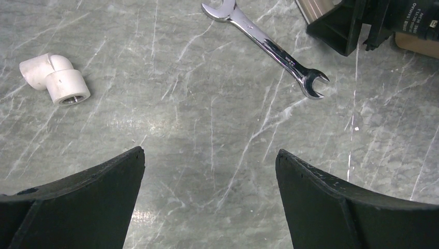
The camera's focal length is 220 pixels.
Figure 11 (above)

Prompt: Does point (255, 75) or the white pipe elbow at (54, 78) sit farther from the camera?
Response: point (255, 75)

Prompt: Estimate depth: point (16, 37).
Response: 26.3 centimeters

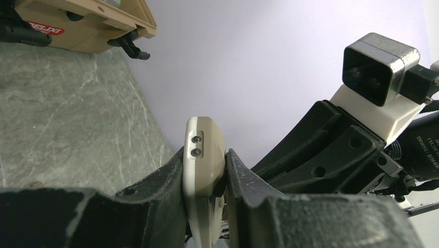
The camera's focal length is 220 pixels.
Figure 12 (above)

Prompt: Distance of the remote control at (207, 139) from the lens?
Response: 11.4 centimeters

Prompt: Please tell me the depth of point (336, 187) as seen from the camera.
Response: 16.8 centimeters

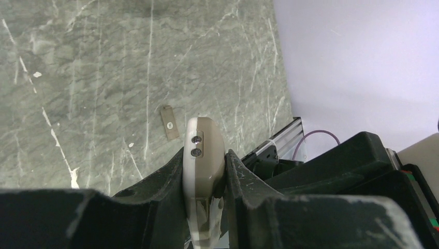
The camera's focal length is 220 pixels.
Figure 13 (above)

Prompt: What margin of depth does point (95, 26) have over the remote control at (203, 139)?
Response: 18.6 centimeters

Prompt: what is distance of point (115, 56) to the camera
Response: 32.1 centimeters

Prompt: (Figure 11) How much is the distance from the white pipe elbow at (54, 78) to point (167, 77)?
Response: 12.3 centimeters

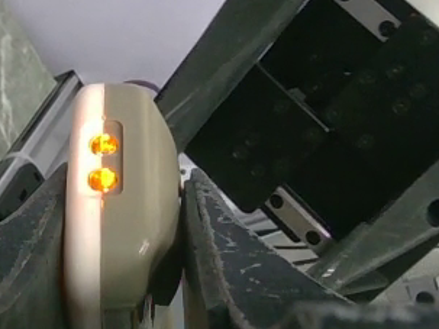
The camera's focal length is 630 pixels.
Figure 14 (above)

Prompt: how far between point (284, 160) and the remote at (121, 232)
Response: 14.1 centimeters

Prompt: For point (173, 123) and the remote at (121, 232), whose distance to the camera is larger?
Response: point (173, 123)

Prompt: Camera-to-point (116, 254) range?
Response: 10.3 centimeters

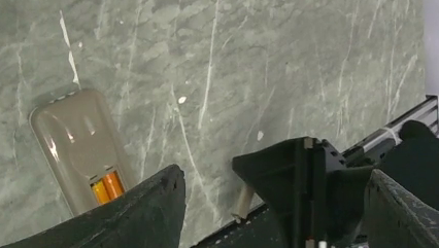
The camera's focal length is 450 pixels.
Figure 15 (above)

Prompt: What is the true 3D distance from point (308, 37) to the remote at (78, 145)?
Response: 29.4 centimeters

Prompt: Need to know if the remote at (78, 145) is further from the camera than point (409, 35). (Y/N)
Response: N

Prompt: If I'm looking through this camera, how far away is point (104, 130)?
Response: 32.6 centimeters

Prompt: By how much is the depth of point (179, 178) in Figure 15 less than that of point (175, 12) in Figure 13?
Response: 24.6 centimeters

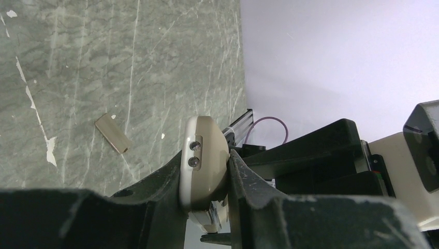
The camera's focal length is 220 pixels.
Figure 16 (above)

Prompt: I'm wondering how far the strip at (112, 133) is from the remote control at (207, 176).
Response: 24.4 centimeters

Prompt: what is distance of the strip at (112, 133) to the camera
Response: 30.3 centimeters

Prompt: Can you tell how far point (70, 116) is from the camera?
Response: 25.3 centimeters

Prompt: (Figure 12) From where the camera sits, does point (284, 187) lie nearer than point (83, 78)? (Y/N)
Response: Y

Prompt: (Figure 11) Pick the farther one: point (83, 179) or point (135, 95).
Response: point (135, 95)

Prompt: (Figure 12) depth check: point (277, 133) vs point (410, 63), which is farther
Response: point (277, 133)

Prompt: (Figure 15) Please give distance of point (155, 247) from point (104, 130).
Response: 21.7 centimeters

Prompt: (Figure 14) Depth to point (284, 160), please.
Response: 23.9 centimeters

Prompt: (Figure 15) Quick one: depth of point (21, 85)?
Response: 30.9 centimeters

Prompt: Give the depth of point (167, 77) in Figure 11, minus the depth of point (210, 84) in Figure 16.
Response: -23.9 centimeters

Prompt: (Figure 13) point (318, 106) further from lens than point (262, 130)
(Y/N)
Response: Y

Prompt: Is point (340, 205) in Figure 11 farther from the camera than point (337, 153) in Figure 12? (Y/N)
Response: N

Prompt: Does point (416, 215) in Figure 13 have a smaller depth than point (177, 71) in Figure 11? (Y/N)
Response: Y

